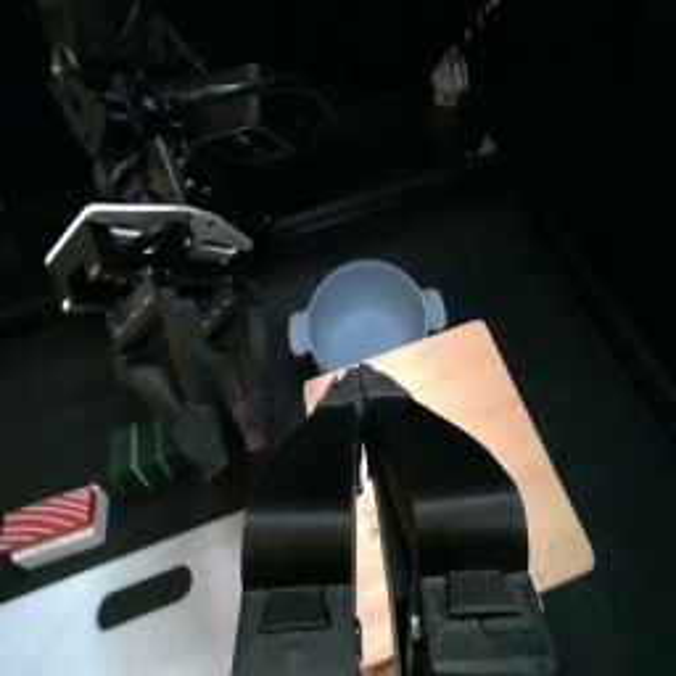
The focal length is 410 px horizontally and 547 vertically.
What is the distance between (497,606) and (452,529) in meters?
0.011

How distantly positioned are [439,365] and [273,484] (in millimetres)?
270

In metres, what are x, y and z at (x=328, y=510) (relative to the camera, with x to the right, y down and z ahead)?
(-0.001, 0.023, 0.074)

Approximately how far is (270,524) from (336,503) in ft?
0.040

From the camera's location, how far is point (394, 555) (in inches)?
4.21

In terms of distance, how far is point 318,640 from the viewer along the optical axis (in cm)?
6.6

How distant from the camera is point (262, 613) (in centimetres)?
7.0

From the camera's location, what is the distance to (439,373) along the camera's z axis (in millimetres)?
329

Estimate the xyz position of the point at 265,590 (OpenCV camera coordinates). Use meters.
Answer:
(-0.012, 0.033, 0.072)

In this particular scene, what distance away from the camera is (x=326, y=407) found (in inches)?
4.26

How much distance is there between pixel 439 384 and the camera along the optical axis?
32.4cm

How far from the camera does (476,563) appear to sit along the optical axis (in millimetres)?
71

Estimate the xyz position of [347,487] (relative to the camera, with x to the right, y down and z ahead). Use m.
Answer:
(0.002, 0.021, 0.079)

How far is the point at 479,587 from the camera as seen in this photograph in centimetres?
7.1

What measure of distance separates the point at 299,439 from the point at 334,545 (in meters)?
0.027

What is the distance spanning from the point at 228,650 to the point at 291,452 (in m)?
0.358

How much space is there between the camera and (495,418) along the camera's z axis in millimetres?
305
